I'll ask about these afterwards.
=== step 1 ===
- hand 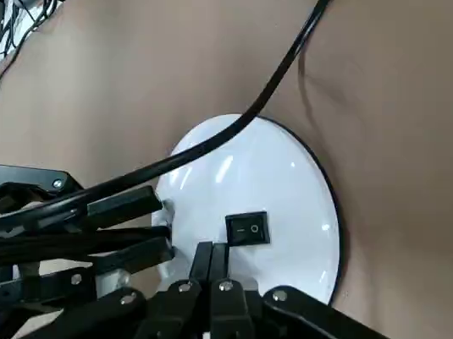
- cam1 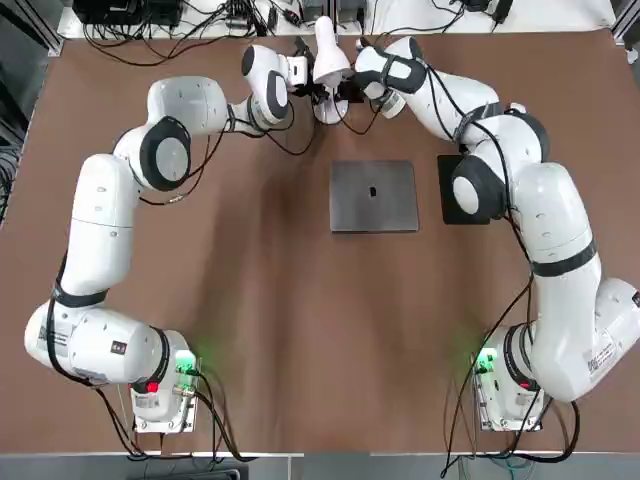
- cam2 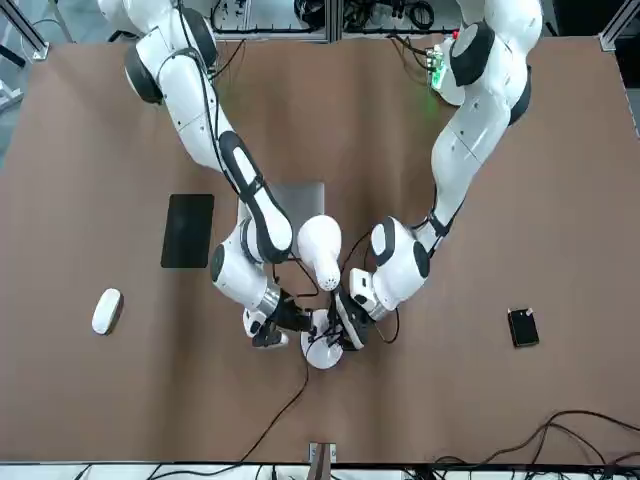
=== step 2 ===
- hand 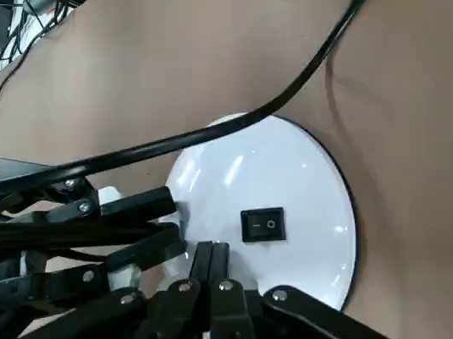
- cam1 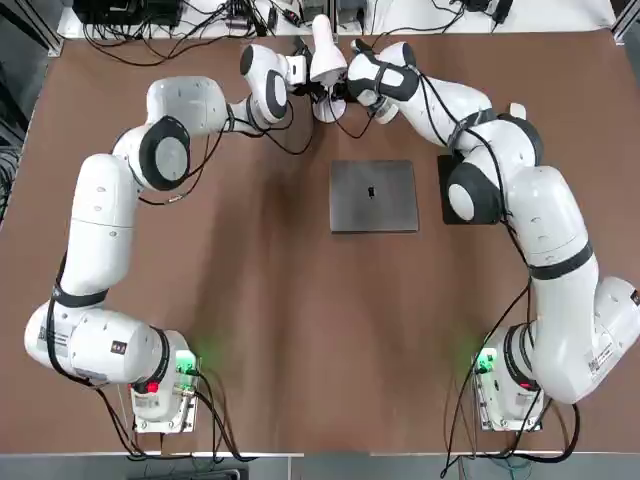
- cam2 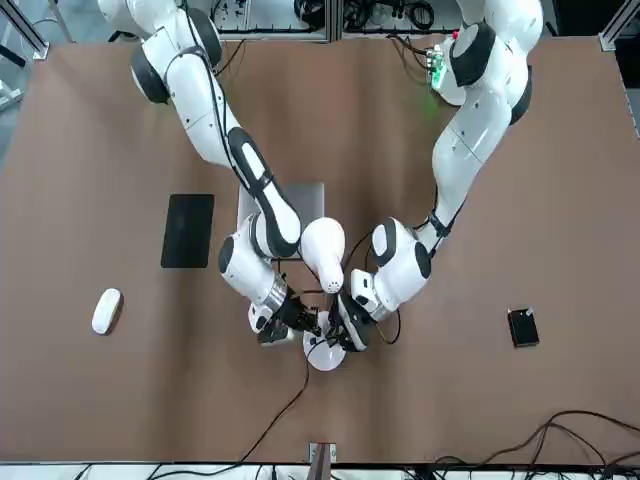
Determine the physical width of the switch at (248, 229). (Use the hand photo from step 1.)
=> Close to 1.7cm.
